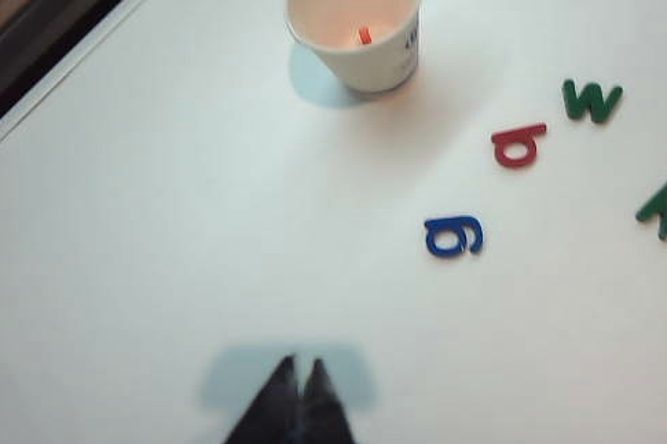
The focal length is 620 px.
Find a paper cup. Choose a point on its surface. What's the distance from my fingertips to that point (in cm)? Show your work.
Where the fingertips would meet: pixel (300, 383), depth ≈ 9.5 cm
Paper cup: pixel (352, 13), depth ≈ 38.0 cm
Forward = object depth − fingertip depth = 38.0 − 9.5 = 28.5 cm
Right of the fingertips ≈ 0.4 cm
Down from the fingertips ≈ -11.1 cm
Total distance = √(forward² + right² + down²) = √(28.5² + 0.4² + (-11.1)²) = 30.6 cm
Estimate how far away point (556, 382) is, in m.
0.319
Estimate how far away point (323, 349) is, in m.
0.347
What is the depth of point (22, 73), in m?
0.455
